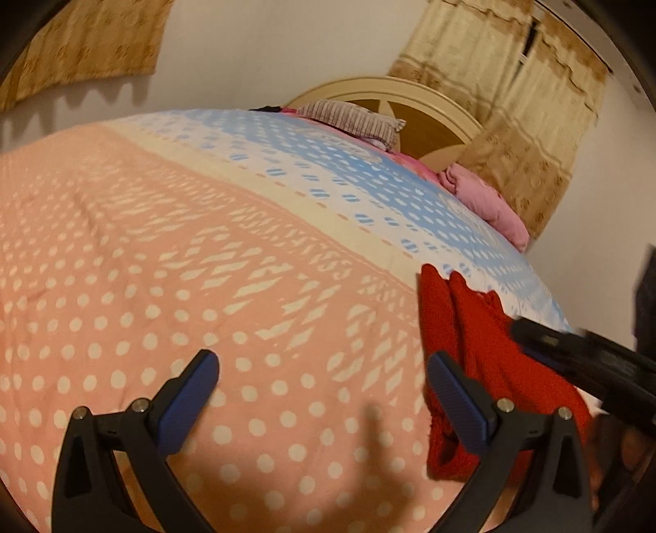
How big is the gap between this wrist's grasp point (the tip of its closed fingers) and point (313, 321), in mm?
46

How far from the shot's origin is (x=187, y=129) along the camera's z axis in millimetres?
391

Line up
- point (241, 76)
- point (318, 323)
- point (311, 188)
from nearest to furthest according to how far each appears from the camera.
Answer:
point (318, 323) < point (311, 188) < point (241, 76)

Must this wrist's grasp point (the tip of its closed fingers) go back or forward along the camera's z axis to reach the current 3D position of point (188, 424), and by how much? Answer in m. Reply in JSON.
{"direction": "back", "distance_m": 0.057}

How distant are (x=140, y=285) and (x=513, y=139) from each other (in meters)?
1.895

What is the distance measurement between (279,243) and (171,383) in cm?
16.7

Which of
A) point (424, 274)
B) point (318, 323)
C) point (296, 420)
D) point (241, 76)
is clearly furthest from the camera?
point (241, 76)

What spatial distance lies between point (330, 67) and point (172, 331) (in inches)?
76.02

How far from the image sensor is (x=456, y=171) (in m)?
1.194

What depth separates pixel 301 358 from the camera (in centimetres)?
15.0

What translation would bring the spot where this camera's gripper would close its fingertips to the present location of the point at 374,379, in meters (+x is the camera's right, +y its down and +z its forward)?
(0.037, 0.032, 0.025)

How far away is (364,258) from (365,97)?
5.293 feet

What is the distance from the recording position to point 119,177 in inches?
7.99

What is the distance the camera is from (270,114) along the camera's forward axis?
93.4 centimetres

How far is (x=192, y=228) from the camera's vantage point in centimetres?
19.8

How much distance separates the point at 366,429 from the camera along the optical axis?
12.5cm

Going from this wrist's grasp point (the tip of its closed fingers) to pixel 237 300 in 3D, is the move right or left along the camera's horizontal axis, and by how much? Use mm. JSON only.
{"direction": "left", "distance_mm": 56}

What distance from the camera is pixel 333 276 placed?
22.0 cm

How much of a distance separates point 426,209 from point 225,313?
57.1cm

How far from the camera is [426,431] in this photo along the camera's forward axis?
0.438 feet

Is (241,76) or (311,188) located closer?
(311,188)

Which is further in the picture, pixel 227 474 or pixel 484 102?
pixel 484 102

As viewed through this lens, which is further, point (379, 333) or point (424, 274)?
point (424, 274)

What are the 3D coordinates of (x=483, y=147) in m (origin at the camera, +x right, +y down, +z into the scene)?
(1.044, -0.848, 1.182)

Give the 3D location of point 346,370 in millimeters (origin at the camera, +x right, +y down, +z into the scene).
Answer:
(17, 58, 154)

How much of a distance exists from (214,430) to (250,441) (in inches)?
0.70

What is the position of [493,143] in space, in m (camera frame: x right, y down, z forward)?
(1.112, -0.873, 1.139)
